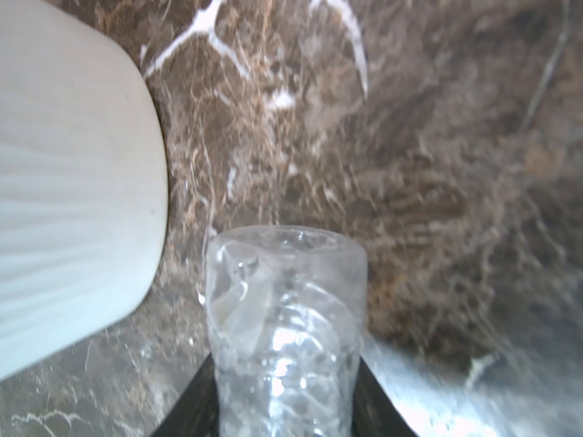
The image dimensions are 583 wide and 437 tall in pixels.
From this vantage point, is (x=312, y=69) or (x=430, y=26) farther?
(x=312, y=69)

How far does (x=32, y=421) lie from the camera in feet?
1.079

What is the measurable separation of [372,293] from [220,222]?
8.7 cm

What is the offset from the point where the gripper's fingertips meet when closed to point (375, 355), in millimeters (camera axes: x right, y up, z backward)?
(40, -5, -10)

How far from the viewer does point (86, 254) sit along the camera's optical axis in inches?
4.67

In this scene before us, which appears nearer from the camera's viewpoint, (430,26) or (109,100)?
(430,26)

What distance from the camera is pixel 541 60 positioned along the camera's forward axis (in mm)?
75

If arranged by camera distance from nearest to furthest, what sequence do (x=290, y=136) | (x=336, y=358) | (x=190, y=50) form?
(x=336, y=358) → (x=290, y=136) → (x=190, y=50)

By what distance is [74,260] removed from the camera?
115 mm

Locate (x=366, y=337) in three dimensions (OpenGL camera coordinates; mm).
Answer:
(32, -47, -106)

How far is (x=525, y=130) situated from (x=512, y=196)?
0.75 inches

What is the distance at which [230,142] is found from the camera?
131mm

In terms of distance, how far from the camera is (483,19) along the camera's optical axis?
8.0cm

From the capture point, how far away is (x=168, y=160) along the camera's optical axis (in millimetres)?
155

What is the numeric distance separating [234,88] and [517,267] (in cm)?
13.7

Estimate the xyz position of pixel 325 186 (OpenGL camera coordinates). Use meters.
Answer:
(0.015, 0.013, -0.109)

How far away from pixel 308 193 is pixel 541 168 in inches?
3.05

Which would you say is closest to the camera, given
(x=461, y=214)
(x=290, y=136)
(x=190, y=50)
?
(x=461, y=214)

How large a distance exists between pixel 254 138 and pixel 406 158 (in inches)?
2.78

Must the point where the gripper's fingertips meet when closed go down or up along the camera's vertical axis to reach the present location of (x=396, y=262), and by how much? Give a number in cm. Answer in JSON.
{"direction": "up", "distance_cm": 3.3}

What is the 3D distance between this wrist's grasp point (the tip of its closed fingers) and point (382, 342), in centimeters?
4.3

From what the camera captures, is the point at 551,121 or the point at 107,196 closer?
the point at 551,121

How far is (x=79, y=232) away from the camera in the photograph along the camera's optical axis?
113mm

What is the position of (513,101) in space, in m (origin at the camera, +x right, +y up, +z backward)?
(0.069, 0.035, -0.079)

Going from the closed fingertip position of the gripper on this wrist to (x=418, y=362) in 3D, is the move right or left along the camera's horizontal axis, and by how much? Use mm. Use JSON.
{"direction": "right", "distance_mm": 54}

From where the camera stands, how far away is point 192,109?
14.1cm

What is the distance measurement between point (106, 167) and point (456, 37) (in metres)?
0.157
